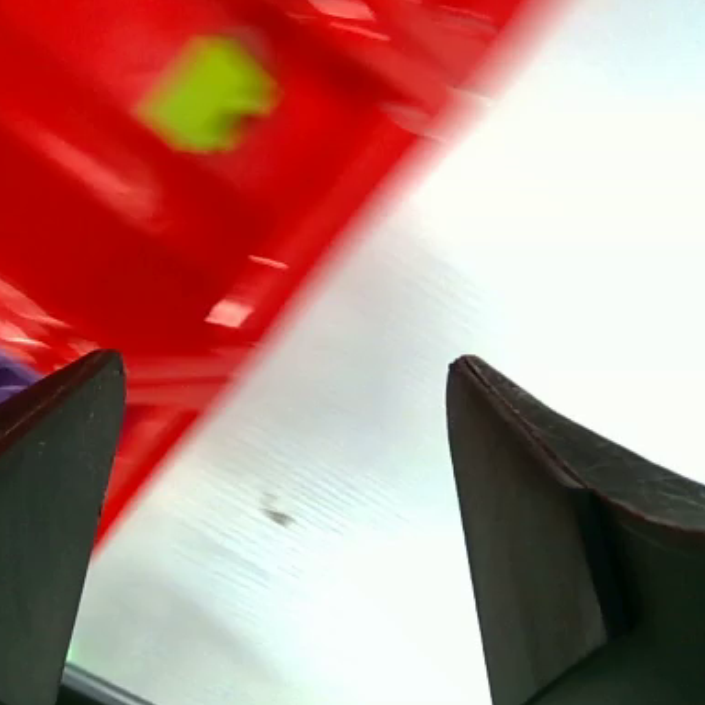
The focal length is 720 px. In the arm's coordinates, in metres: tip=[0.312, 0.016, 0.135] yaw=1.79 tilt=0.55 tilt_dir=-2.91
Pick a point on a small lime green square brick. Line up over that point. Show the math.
Small lime green square brick: pixel (213, 87)
Where the gripper would land: (292, 260)
Offset right in the image ≈ -0.026 m
Offset up in the image ≈ 0.050 m
Image right, in the arm's axes = (cos(yaw), sin(yaw)) = (cos(1.79), sin(1.79)) = (-0.217, 0.976)
Image up, in the arm's axes = (-sin(yaw), cos(yaw)) = (-0.976, -0.217)
Move = offset right * image right + offset up * image up = -0.026 * (-0.217, 0.976) + 0.050 * (-0.976, -0.217) = (-0.043, -0.036) m
New position = tip + move = (0.312, 0.016) + (-0.043, -0.036) = (0.269, -0.020) m
Distance to move = sqrt((-0.043)^2 + (-0.036)^2) = 0.056 m
Already lined up (within 0.02 m)? 0.056 >= 0.02, so no
